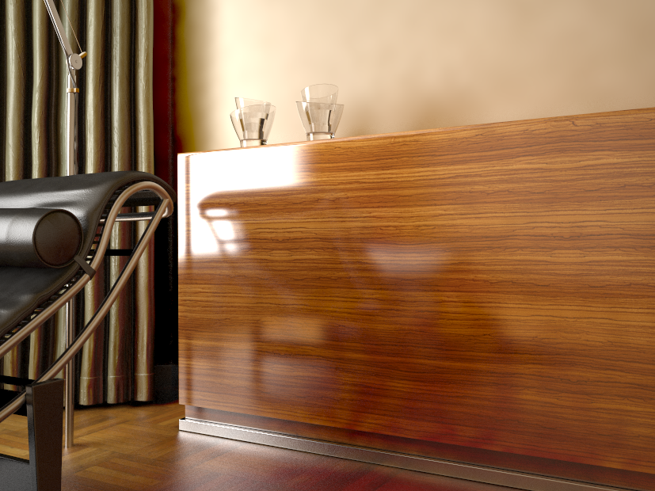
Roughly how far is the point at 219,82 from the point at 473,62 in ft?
3.51

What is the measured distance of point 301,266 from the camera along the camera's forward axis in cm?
206

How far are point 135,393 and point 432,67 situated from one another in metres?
1.60

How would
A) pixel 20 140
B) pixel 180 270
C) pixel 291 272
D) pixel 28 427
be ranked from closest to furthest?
pixel 28 427 → pixel 291 272 → pixel 180 270 → pixel 20 140

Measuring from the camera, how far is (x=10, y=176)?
2621 mm

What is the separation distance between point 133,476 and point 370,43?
154 centimetres

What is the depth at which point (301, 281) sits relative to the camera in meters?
2.06

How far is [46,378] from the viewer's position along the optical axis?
1.52 metres

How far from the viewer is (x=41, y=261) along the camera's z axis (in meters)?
1.52

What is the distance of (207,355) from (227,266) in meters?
0.29

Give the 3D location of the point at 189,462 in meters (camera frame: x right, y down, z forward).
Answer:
(-0.38, 0.60, 2.04)

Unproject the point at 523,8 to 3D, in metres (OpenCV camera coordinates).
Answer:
(0.62, -0.74, 2.11)

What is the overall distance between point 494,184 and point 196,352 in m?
1.11

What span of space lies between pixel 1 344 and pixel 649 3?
187 cm

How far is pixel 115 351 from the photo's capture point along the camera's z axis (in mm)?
2635

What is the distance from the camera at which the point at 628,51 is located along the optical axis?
1962 mm

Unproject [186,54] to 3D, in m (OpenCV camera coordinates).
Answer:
(-0.59, -0.80, 2.86)

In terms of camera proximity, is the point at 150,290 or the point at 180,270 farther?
the point at 150,290

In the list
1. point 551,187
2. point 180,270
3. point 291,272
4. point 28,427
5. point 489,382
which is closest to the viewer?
point 28,427

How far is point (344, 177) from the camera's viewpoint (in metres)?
1.97

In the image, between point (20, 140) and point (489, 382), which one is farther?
point (20, 140)

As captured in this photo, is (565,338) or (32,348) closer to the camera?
(565,338)

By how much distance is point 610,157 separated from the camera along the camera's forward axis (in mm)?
1594
